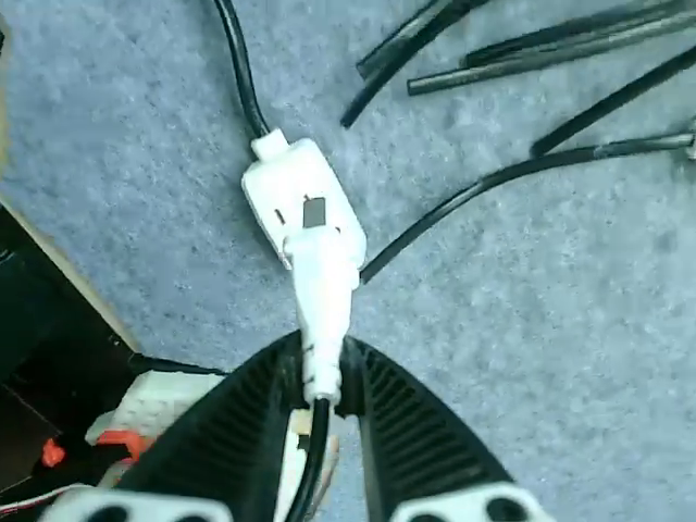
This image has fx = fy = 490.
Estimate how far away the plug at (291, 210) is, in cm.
17.6
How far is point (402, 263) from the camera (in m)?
0.202
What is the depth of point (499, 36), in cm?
16.0
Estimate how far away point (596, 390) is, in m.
0.231
